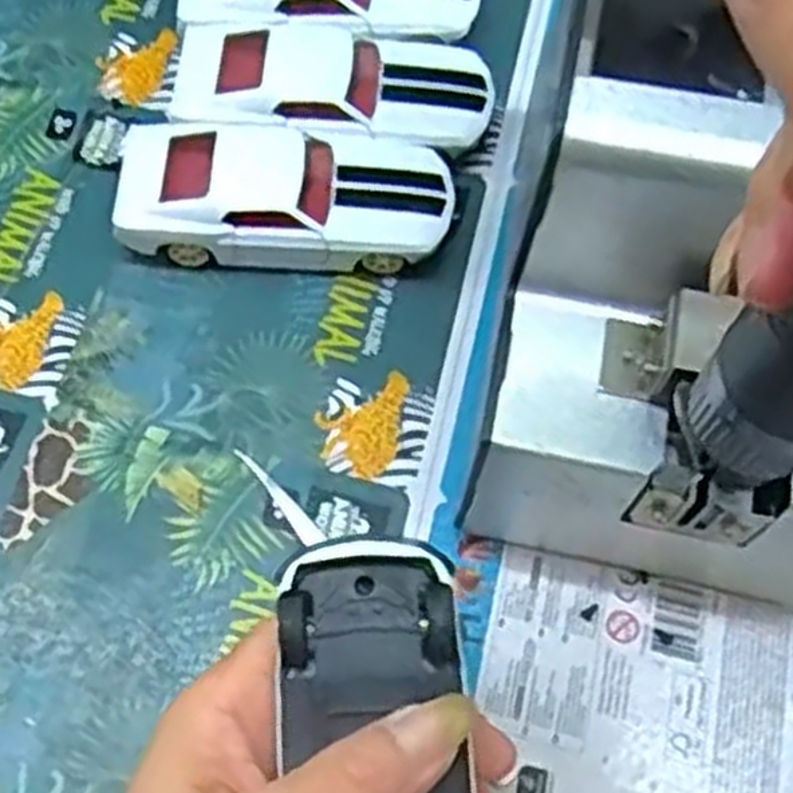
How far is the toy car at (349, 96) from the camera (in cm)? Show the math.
Opposite edges: (179, 62), (495, 102)
Real size ≈ 13.2 cm
Size in pixels = √((495 - 179)² + (102 - 62)²) = 319 px
Focal length ≈ 1050 px
Distance from the camera = focal length · real size / size in pixels = 1050 · 13.2 / 319 = 43.4 cm
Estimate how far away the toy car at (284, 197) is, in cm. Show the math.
Opposite edges: (116, 193), (456, 204)
Real size ≈ 13.5 cm
Size in pixels = √((456 - 116)² + (204 - 193)²) = 340 px
Distance from the camera = focal length · real size / size in pixels = 1050 · 13.5 / 340 = 41.7 cm
